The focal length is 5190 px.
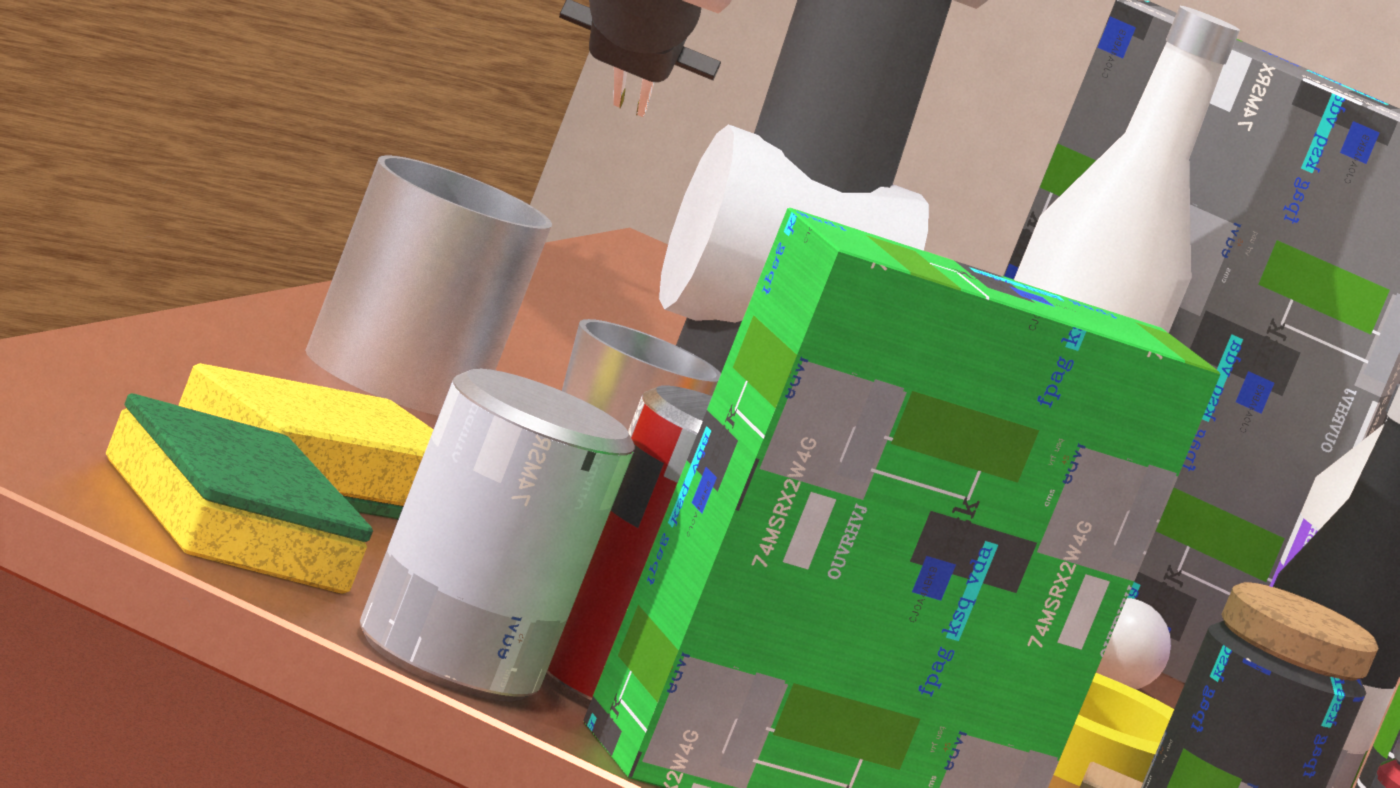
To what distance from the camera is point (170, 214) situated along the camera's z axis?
565.9 centimetres

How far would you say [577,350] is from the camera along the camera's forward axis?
2.279m

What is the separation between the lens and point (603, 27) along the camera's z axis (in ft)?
9.142

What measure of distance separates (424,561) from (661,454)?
0.344ft

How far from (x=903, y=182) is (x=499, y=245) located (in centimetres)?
329.2

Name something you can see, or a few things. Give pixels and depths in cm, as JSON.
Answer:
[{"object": "jar", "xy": [1266, 696], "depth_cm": 196.4}, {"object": "can", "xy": [496, 535], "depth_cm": 195.2}]

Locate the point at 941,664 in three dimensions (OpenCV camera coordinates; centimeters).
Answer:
(9.2, 10.3, 197.0)

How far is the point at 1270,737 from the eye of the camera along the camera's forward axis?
6.451 ft

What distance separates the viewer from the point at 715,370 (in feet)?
7.552

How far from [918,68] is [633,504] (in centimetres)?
46.0

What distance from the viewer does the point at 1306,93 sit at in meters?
2.437

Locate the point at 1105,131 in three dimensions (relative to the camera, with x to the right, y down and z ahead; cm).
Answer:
(19.3, -12.5, 247.1)

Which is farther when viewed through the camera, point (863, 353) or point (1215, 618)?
point (1215, 618)

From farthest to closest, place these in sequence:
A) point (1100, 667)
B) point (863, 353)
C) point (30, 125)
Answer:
1. point (30, 125)
2. point (1100, 667)
3. point (863, 353)

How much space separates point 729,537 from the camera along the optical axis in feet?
6.315

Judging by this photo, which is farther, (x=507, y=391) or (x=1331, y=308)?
(x=1331, y=308)

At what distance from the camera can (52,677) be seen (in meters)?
4.657

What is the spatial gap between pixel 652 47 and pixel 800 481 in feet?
2.915
